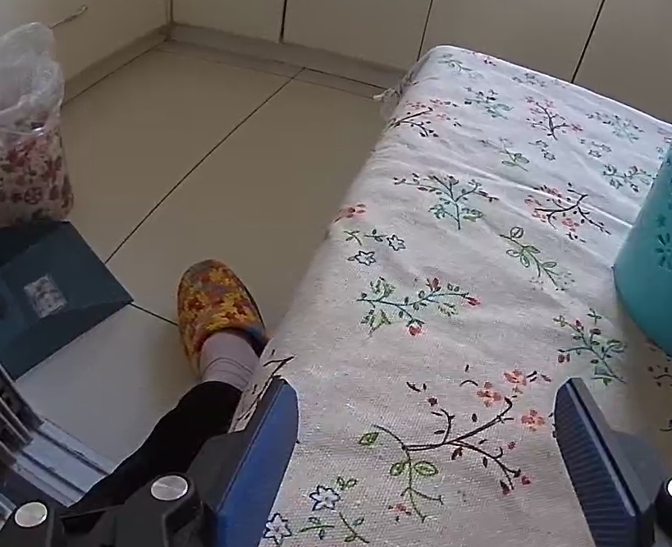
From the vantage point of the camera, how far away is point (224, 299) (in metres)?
0.644

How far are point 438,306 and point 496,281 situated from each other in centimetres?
3.6

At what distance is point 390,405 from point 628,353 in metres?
0.121

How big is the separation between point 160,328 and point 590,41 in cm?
104.6

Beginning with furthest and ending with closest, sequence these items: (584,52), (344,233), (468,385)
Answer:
(584,52) → (344,233) → (468,385)

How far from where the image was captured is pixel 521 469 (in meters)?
0.163

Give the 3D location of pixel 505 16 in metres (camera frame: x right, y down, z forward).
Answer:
(0.364, -0.586, 0.990)

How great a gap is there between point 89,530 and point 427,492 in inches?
4.50

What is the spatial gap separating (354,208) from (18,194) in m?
0.720

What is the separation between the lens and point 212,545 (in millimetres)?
72

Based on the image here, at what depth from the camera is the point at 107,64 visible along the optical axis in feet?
3.802

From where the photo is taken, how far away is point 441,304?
0.216m

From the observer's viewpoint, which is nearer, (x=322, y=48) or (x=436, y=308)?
(x=436, y=308)

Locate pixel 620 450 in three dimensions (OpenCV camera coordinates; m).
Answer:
(0.054, 0.035, 0.082)

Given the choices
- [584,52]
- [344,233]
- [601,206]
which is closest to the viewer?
[344,233]

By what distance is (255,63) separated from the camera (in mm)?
1315

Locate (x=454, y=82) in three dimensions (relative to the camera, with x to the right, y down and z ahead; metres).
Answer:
(0.088, -0.148, 0.363)

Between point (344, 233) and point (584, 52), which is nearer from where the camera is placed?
point (344, 233)

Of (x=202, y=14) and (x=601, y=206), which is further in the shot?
(x=202, y=14)

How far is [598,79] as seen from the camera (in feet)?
3.275

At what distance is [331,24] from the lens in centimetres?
116.2

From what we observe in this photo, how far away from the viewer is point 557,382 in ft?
0.633

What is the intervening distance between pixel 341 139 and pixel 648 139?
0.791 metres
